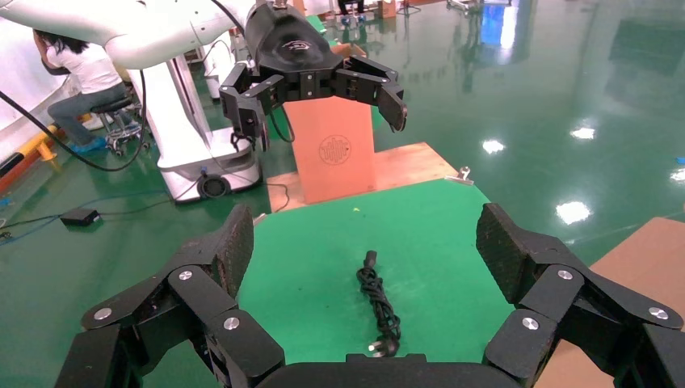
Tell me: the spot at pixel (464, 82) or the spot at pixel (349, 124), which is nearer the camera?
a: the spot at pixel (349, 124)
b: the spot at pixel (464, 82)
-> a
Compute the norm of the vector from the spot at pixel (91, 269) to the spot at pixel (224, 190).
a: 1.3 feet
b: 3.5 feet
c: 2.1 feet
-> c
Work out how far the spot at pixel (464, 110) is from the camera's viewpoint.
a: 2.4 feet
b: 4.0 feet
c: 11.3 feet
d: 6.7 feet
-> d
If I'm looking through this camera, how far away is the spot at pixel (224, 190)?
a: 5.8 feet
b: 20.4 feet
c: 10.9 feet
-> a
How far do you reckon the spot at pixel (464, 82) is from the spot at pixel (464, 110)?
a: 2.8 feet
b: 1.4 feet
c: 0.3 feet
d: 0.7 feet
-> b
